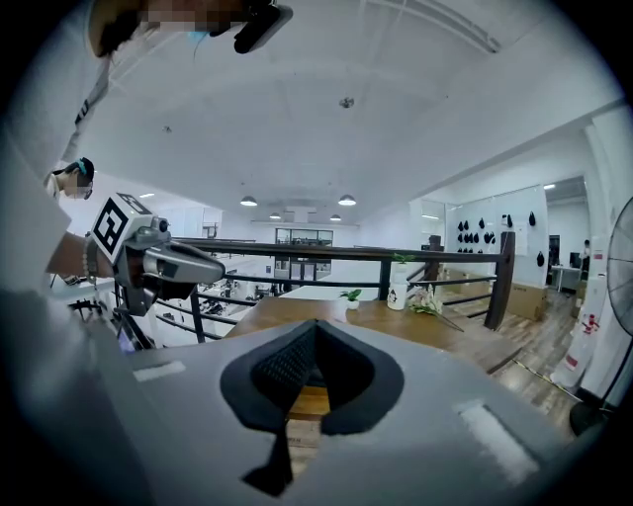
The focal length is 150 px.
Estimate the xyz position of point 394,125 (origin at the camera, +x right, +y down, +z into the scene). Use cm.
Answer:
(146.7, -237.1, 219.6)

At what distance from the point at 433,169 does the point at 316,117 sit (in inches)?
89.08

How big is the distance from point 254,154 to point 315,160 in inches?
58.20

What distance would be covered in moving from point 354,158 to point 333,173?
2.431ft

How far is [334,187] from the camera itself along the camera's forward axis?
447.7 cm

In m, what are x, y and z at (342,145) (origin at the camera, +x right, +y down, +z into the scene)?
(0.550, -2.255, 2.884)

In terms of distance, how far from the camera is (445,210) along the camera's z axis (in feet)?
10.729

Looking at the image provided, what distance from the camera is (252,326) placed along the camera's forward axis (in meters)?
0.484

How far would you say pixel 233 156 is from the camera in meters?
3.068

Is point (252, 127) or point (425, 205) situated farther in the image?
point (425, 205)

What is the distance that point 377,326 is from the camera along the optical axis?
1.703 feet

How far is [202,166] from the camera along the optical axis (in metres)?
3.147

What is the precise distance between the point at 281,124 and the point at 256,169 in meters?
1.664

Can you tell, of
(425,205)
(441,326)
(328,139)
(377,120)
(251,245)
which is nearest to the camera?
(441,326)

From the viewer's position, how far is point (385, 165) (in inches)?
134.26

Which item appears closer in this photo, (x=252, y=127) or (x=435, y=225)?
(x=252, y=127)

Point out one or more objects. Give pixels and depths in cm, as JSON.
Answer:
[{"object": "black railing", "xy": [326, 255], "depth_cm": 90.8}, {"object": "small potted plant", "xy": [352, 296], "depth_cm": 67.0}, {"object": "white bottle", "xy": [399, 291], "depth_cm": 64.9}]

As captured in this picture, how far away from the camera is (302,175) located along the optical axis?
156.12 inches
